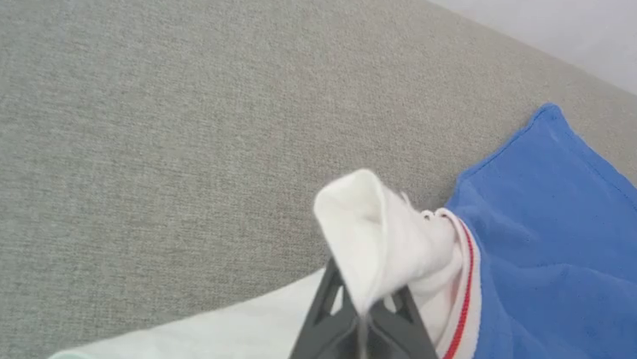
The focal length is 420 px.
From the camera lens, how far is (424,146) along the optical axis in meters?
0.276

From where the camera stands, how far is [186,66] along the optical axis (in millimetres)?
246

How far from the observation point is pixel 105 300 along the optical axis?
17.5cm

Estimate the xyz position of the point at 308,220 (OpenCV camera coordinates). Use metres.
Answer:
(-0.005, 0.021, 0.218)

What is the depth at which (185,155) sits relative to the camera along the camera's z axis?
0.216m

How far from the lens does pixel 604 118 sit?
423 millimetres

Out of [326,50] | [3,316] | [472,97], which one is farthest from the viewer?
[472,97]

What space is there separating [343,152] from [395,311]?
170 millimetres

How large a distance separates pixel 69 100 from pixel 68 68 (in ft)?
0.065

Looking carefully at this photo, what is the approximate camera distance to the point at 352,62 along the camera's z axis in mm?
300

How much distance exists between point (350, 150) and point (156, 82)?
0.108 m

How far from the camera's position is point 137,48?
242mm

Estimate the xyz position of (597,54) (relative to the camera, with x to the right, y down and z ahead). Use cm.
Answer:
(46.2, -21.0, 65.4)

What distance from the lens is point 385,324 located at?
0.074 metres

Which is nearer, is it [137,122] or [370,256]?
[370,256]

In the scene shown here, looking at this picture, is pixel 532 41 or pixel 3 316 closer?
pixel 3 316

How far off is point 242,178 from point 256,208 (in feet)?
0.057

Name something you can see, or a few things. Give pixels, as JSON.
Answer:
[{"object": "white sleeve", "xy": [381, 234]}]
